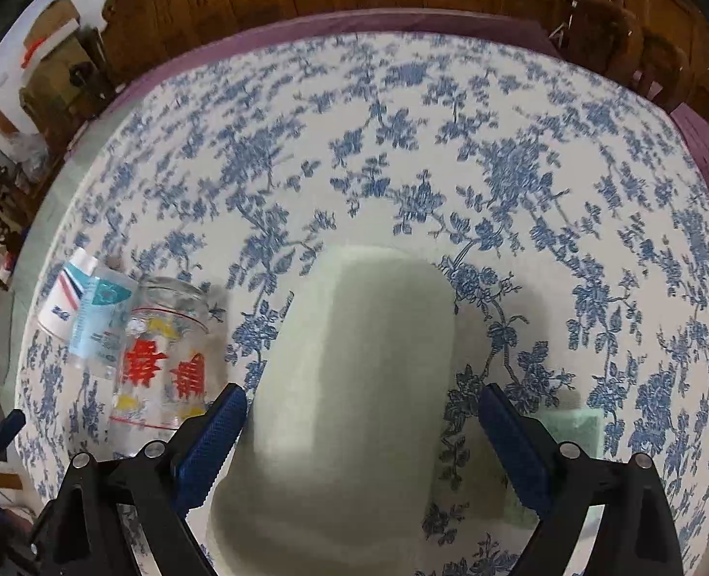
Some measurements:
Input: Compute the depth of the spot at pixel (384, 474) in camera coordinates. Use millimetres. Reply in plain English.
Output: Looking through the camera, the spot at pixel (384, 474) is about 89 mm away.
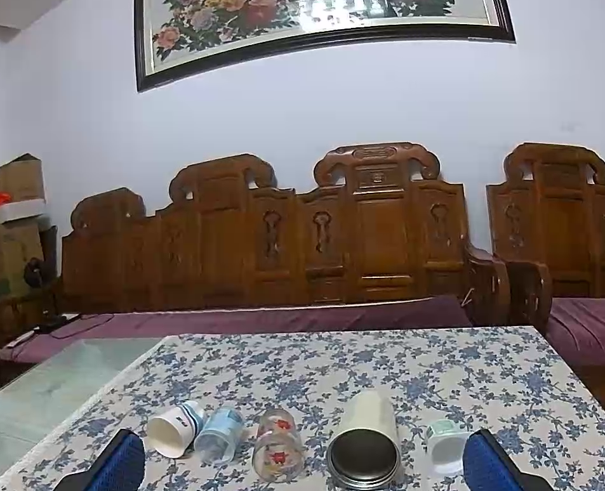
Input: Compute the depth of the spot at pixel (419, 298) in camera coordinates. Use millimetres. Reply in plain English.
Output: Looking through the camera, the spot at pixel (419, 298) is about 1508 mm away.
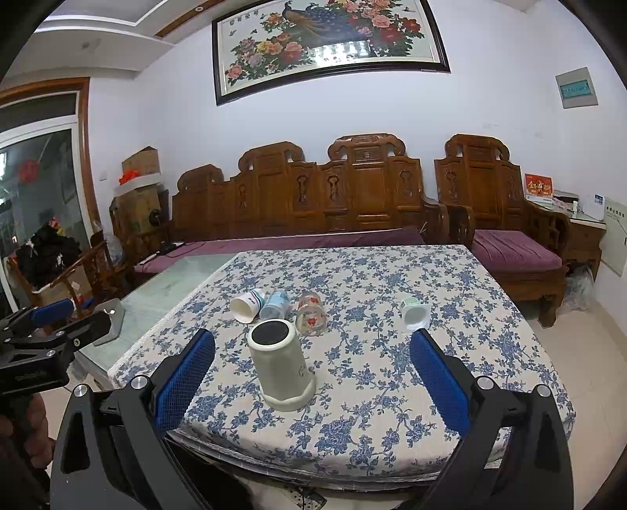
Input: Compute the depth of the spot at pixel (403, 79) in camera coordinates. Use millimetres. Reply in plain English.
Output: Looking through the camera, the spot at pixel (403, 79) is about 1206 mm away.
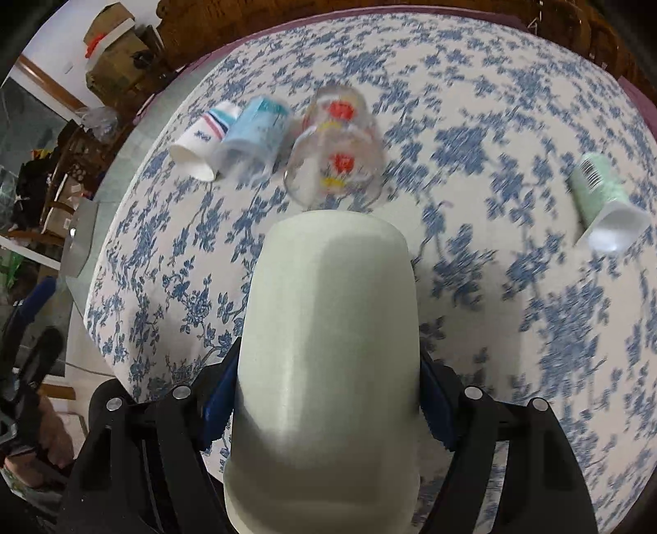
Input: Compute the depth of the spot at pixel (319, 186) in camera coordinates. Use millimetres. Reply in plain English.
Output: Looking through the camera, the spot at pixel (319, 186) is about 204 mm away.
